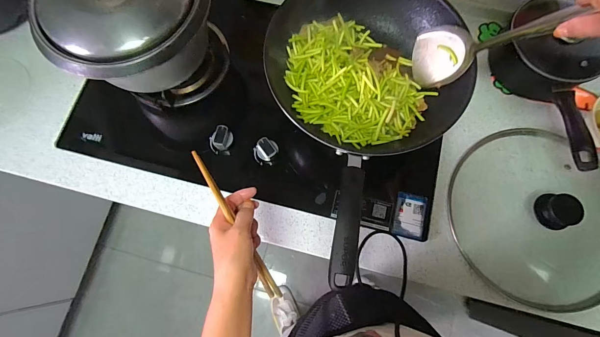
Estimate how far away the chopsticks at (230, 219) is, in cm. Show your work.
Endpoints: (190, 152), (277, 297)
Actual size ≈ 22.3 cm
Size in the image = √((277 - 190)² + (297 - 152)²) = 169 px
Focal length ≈ 310 px
Distance = focal length × actual size / size in the image = 310 × 22.3 / 169 = 40.9 cm
